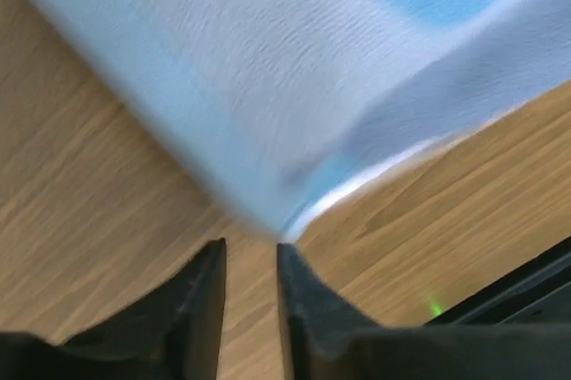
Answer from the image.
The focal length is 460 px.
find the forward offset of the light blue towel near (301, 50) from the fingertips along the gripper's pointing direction Something like 1.2 in.
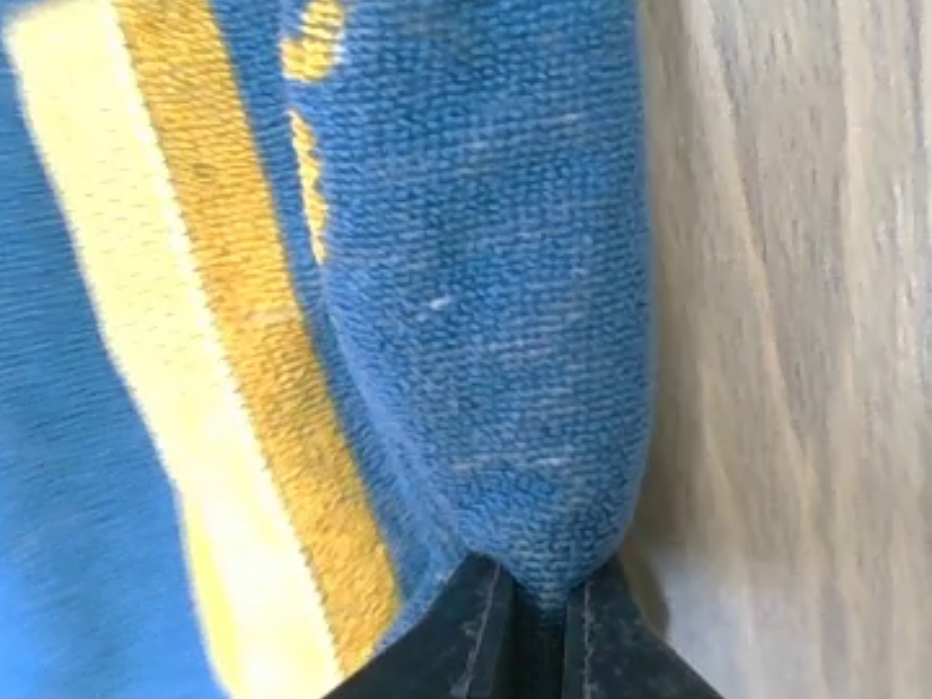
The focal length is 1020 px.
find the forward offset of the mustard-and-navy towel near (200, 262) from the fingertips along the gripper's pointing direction Something like 1.0 in.
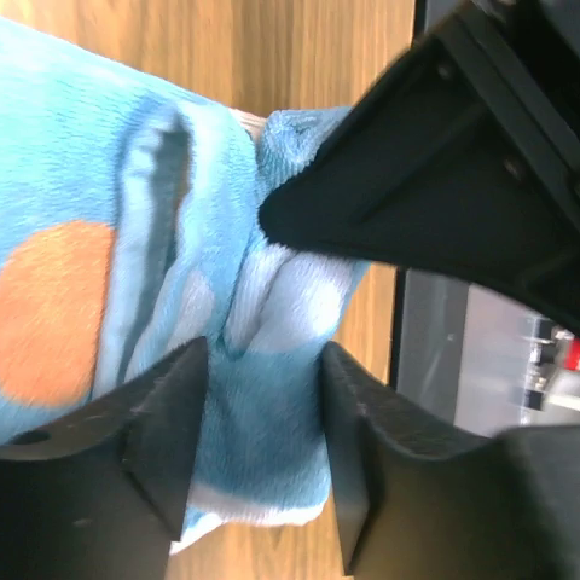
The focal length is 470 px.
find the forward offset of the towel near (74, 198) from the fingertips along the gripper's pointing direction Something like 0.4 in.
